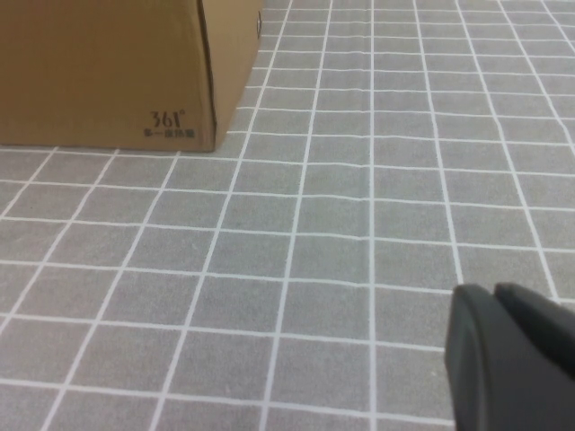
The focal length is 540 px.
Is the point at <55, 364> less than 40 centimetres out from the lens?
yes
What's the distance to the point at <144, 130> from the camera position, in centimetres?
40.0 centimetres
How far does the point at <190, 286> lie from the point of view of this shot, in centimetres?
30.5 centimetres
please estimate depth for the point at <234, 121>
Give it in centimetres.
44.1 centimetres
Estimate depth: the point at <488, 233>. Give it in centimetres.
33.3 centimetres
